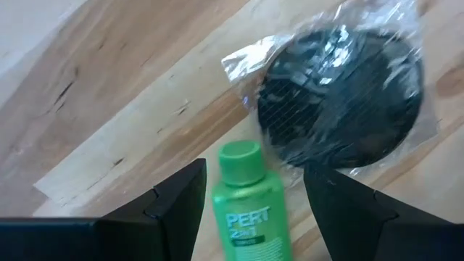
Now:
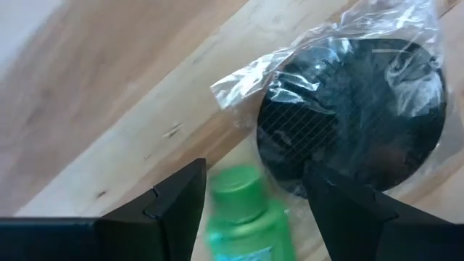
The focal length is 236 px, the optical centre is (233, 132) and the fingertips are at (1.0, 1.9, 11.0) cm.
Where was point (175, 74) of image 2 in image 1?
[186, 60]
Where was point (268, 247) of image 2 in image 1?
[267, 207]
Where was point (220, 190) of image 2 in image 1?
[226, 156]
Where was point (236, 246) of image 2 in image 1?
[239, 205]
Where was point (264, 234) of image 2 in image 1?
[264, 196]
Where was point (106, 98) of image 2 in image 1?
[127, 78]
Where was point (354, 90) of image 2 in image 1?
[343, 73]
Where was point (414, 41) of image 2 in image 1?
[397, 35]
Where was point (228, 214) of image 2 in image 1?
[232, 178]
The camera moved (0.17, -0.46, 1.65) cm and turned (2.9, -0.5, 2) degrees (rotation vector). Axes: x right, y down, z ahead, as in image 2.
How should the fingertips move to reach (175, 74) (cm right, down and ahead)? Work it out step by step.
In image 1: (186, 60)
Lens distortion: small
With the camera's turn undone = (186, 60) rotated by (-2.9, 0.5, -2) degrees = (187, 75)
Shift in x = 187 - 175 = 12 px
Pixels from centre = 187 - 233 = -46 px
Depth = (focal length * move right - pixels from centre * move ahead) / shift = (236 * 0.17 - (-46) * 1.65) / 12 = (40.12 - (-75.9)) / 12 = 116.02 / 12 = 9.7 cm
Right of the camera = (x - centre x) * depth / focal length = (175 - 233) * 9.7 / 236 = -2.4 cm
Down from the camera = (y - centre y) * depth / focal length = (74 - 132) * 9.7 / 236 = -2.4 cm
From the fingertips = (right, down, depth) - fingertips = (-2.4, -2.4, 9.7) - (1.0, 1.9, 11.0) = (-3.4, -4.3, -1.3) cm
Would closing now pinch that exact spot? no
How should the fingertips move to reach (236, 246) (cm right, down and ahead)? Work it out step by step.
In image 1: (239, 205)
Lens distortion: small
With the camera's turn undone = (239, 205) rotated by (-2.9, 0.5, -2) degrees = (244, 218)
Shift in y = 218 - 246 = -28 px
Pixels from centre = 218 - 132 = 86 px
Depth = (focal length * move down - pixels from centre * move ahead) / shift = (236 * (-0.46) - 86 * 1.65) / (-28) = (-108.56 - 141.9) / (-28) = -250.46 / (-28) = 8.9 cm
Right of the camera = (x - centre x) * depth / focal length = (236 - 233) * 8.9 / 236 = 0.1 cm
Down from the camera = (y - centre y) * depth / focal length = (246 - 132) * 8.9 / 236 = 4.3 cm
From the fingertips = (right, down, depth) - fingertips = (0.1, 4.3, 8.9) - (1.0, 1.9, 11.0) = (-0.9, 2.4, -2.1) cm
Would closing now pinch that exact spot? maybe
